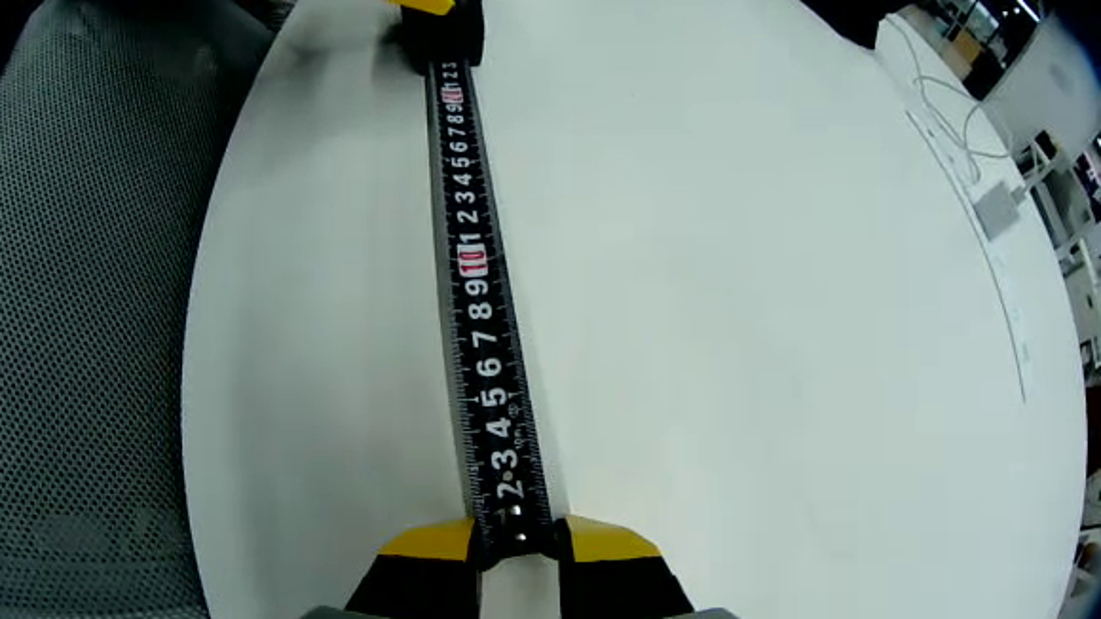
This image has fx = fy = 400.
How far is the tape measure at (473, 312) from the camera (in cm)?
13.5
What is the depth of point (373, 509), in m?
0.130
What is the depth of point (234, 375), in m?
0.146
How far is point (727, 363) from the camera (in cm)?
14.2
